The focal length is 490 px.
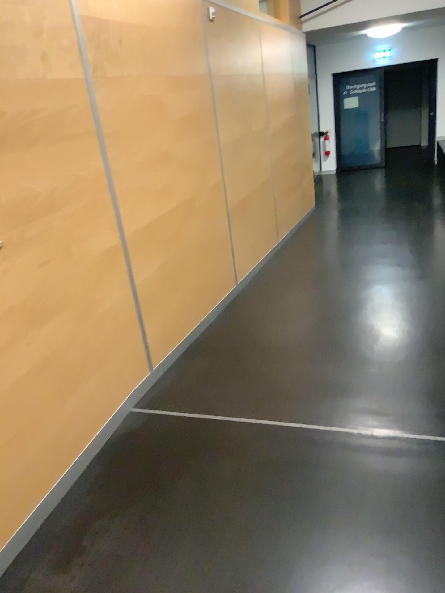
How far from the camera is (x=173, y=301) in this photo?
302 centimetres

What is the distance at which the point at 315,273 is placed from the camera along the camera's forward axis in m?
4.44

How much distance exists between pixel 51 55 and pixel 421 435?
213 cm

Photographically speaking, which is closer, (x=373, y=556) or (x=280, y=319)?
(x=373, y=556)

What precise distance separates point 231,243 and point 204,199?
2.24ft

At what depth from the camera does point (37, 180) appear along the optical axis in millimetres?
1854

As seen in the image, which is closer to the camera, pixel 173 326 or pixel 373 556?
pixel 373 556

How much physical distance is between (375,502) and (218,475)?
2.00 ft

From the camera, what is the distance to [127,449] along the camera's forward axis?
2209 millimetres

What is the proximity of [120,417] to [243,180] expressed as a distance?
8.61 feet

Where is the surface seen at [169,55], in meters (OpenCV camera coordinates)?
(-0.31, -1.40, 2.93)

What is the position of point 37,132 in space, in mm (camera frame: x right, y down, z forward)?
(-692, -594, 1849)

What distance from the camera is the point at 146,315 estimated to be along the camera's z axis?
2.68m

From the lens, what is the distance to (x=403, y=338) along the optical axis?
9.69 ft

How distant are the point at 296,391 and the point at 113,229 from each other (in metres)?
1.21

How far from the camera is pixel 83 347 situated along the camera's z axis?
2.14 meters

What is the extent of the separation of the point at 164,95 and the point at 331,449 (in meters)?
2.14

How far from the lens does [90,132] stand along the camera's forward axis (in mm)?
2176

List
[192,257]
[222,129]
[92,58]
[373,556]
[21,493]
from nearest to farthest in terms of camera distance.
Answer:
[373,556]
[21,493]
[92,58]
[192,257]
[222,129]

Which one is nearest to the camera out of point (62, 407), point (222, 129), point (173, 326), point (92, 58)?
point (62, 407)

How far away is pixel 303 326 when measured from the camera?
3.29m

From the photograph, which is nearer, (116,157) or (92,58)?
(92,58)

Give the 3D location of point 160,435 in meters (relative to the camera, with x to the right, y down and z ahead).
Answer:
(-0.28, 0.67, 2.28)
